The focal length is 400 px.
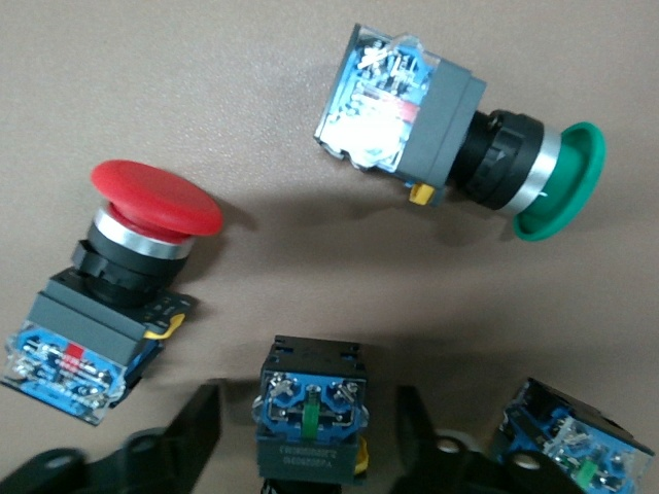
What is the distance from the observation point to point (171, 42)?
0.132 metres

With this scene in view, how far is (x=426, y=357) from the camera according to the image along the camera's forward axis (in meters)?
0.155

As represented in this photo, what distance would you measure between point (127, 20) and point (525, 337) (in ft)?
0.595

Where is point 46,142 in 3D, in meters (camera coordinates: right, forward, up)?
(-0.099, 0.137, 0.038)

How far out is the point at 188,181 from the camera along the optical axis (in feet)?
0.451

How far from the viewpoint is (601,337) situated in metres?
0.154

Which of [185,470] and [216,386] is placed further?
[216,386]

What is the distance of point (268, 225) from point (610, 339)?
13.9cm

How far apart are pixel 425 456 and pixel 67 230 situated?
14.1 centimetres

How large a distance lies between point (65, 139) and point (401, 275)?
0.419ft

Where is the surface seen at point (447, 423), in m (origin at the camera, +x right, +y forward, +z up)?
(0.046, 0.160, -0.069)

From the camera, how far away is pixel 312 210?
0.143 m

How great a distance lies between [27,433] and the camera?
0.514ft

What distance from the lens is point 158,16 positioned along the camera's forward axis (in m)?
0.130

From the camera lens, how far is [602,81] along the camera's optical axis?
0.450ft

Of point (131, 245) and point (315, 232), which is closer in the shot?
point (131, 245)

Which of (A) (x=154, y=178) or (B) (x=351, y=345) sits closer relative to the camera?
(A) (x=154, y=178)
